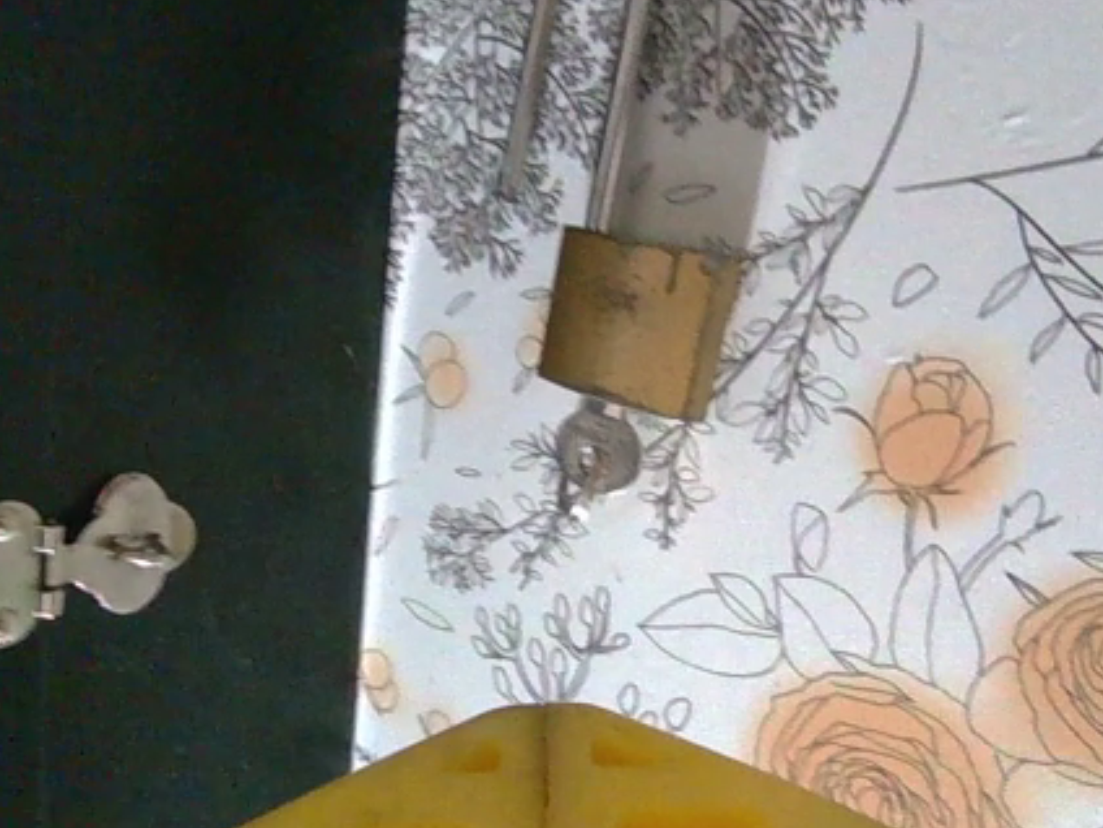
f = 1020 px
1. Could you tell me whether the small silvery key at (x=594, y=454) would fit into a gap 2 in wide?
Yep.
2. Which is closer to the camera if you compare the flowered tablecloth at (x=1099, y=266) and the small metal latch at (x=74, y=550)?
The flowered tablecloth.
3. Between the flowered tablecloth at (x=1099, y=266) and the small silvery key at (x=594, y=454), what's the distance?
3.3 in.
4. Measure the straight-line distance from the small metal latch at (x=74, y=550) to the blue painted box at (x=186, y=266).
1.9 in.
